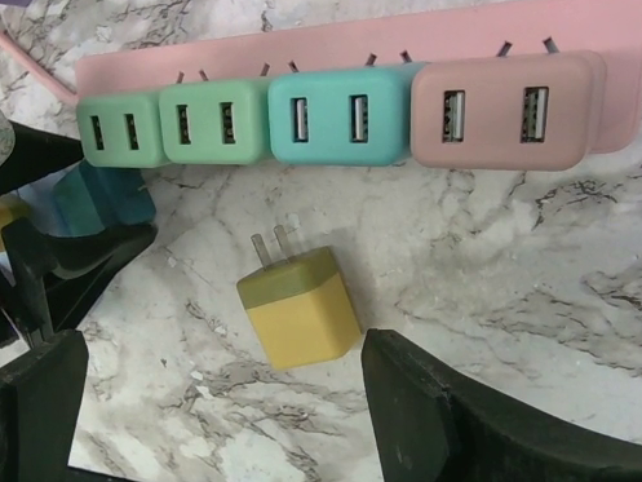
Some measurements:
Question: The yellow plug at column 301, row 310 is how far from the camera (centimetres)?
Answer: 23.4

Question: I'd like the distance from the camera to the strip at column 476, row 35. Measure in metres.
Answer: 0.178

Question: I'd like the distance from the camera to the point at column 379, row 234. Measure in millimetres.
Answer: 240

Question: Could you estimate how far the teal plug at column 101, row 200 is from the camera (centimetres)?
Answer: 27.1

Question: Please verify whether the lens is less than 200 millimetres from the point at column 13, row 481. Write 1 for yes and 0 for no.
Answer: 1

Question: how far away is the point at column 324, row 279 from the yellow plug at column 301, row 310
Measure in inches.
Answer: 0.6

